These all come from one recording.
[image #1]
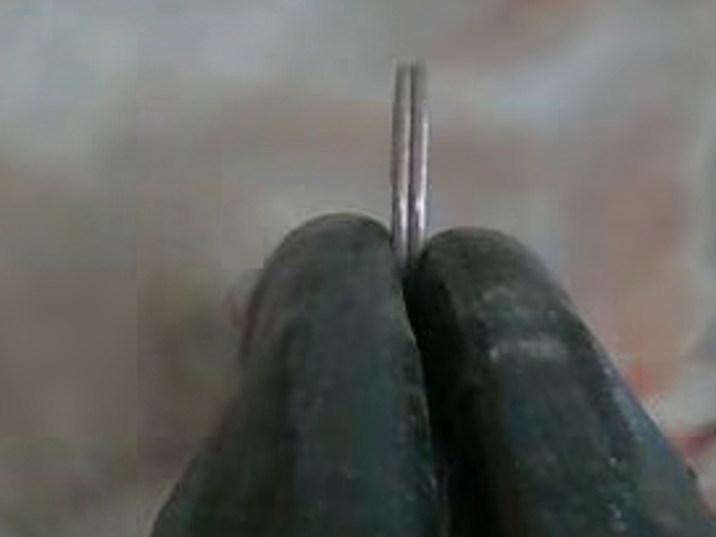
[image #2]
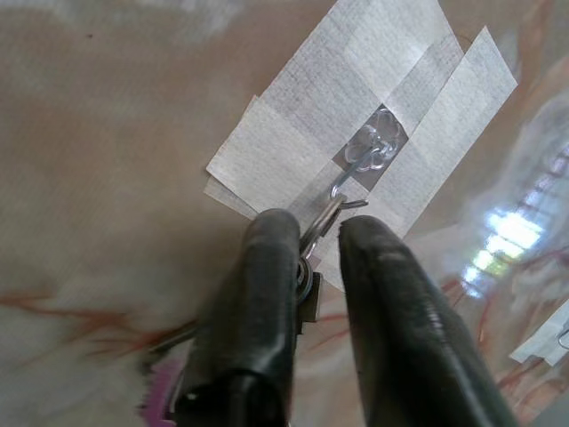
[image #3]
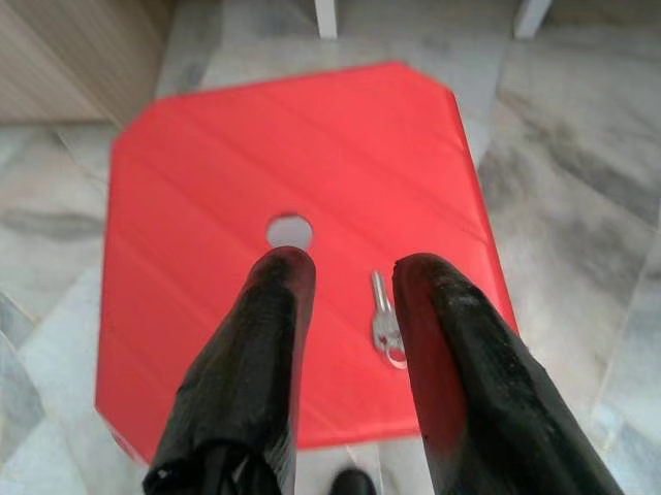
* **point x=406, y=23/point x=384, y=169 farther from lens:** point x=406, y=23
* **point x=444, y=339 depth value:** 0.066 meters
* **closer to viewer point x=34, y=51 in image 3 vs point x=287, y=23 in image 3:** point x=34, y=51 in image 3
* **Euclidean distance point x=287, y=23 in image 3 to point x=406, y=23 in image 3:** 0.266 meters
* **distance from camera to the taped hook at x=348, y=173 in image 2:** 0.125 meters
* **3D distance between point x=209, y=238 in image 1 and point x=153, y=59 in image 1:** 0.033 meters
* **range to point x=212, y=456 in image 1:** 0.067 meters
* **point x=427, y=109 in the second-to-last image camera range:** 0.129 meters
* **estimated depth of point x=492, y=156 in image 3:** 0.788 meters
